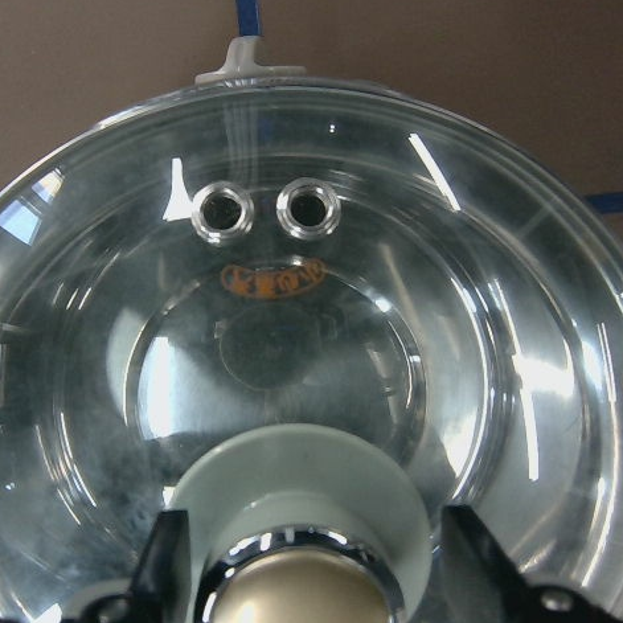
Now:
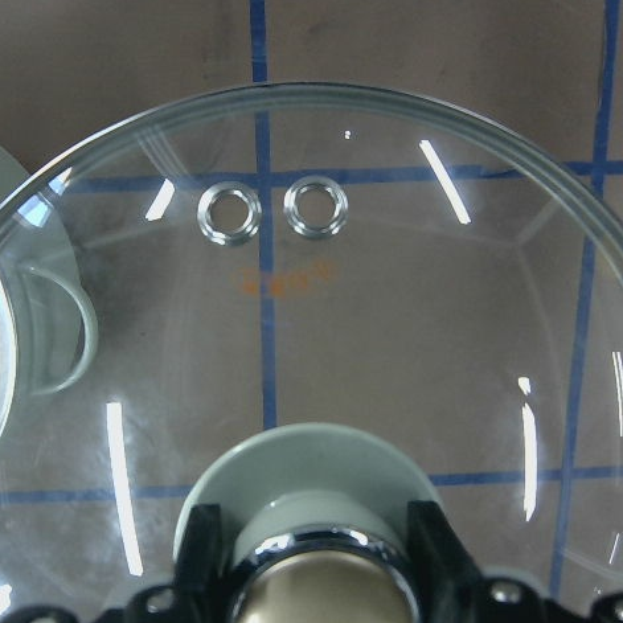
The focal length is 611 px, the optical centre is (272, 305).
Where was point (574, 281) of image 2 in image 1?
out of view
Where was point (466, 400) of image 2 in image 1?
out of view
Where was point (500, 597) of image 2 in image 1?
on the gripper
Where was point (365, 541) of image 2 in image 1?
moved
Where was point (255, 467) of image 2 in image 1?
moved
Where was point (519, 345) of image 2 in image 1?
out of view
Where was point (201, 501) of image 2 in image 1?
moved
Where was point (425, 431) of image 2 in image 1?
out of view
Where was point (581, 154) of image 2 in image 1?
out of view
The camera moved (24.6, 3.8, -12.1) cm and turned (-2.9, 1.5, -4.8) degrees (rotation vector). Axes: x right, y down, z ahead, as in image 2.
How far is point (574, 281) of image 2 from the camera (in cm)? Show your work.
Same point in image 1: out of view, so can't triangulate
Depth ~ 43.5 cm
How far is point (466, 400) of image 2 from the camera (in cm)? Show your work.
Same point in image 1: out of view, so can't triangulate
Depth ~ 46.5 cm
